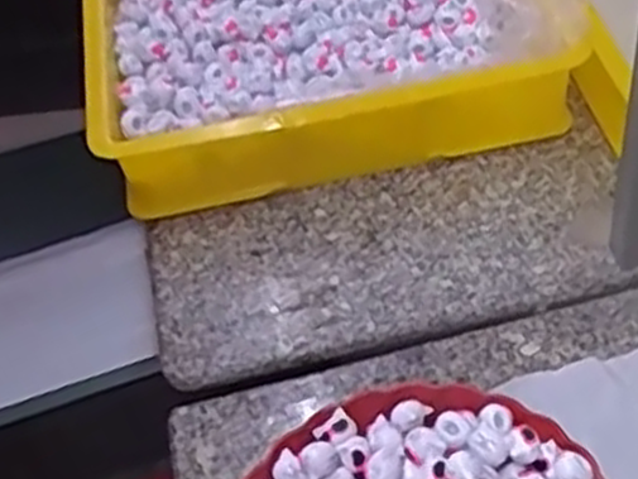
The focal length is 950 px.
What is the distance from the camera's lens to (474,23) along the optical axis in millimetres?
859

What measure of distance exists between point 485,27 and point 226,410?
0.405 meters

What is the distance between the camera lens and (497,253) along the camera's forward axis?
759 mm

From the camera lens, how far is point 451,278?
2.440ft

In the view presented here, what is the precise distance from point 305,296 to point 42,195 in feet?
1.610

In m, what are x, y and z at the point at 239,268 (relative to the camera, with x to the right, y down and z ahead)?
(-0.064, 0.024, 0.786)

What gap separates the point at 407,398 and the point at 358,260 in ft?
0.567

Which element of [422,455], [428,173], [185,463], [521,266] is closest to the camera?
[422,455]

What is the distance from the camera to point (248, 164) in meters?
0.798

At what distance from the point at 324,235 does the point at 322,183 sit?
0.057 metres

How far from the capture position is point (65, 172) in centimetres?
111.2

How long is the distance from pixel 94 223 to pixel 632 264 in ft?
2.211

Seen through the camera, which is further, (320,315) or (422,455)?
(320,315)

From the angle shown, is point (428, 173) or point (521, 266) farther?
point (428, 173)

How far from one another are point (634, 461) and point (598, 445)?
0.088 feet

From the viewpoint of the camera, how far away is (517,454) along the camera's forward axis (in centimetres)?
57.9

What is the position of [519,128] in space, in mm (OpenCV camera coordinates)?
(177, -98, 826)

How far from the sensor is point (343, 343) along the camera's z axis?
2.376ft

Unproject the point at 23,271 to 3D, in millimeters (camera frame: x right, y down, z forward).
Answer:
(-348, 39, 1165)

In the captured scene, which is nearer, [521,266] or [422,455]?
[422,455]

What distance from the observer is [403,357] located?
71.0cm

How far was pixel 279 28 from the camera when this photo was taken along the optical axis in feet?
2.925

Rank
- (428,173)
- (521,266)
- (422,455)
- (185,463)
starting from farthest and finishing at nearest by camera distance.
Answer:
(428,173)
(521,266)
(185,463)
(422,455)
